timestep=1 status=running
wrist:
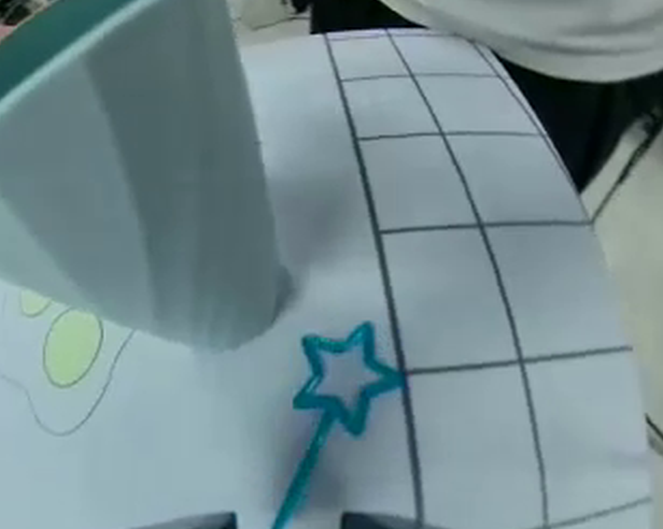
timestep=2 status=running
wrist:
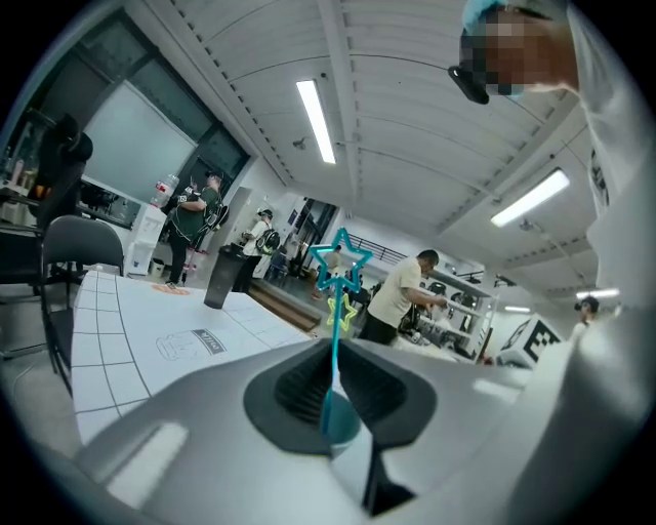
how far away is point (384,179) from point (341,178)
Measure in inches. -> roughly 36.2 inches
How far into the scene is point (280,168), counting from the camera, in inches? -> roughly 127.1 inches
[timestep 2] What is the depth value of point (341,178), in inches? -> roughly 116.5 inches
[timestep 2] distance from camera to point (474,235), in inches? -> roughly 97.5 inches
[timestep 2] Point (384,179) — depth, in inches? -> roughly 97.4 inches
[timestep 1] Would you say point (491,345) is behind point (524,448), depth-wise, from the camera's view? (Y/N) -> Y
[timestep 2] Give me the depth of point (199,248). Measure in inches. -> roughly 92.9 inches
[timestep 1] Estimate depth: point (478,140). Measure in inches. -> roughly 7.9 inches
